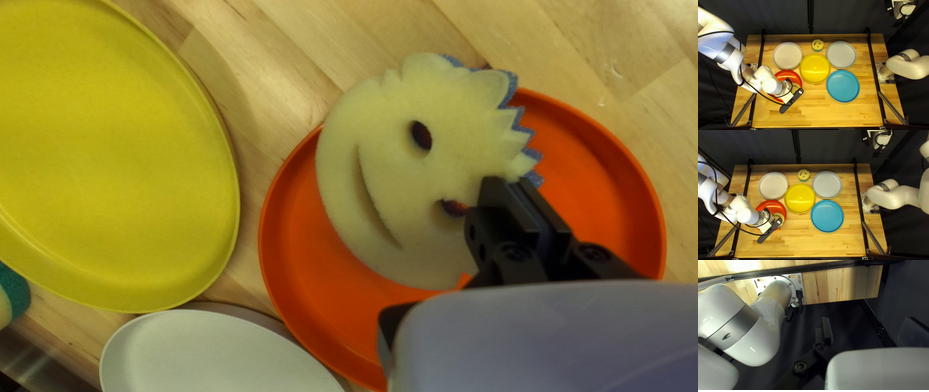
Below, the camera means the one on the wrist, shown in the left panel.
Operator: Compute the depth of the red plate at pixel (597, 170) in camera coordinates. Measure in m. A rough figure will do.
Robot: 0.22 m
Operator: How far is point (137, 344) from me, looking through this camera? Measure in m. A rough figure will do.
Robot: 0.37 m
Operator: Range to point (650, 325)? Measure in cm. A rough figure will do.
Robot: 7 cm
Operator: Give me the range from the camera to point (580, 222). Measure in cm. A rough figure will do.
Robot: 24 cm
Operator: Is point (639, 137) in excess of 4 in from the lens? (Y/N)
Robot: Y
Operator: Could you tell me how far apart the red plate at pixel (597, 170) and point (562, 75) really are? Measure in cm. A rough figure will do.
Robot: 6 cm
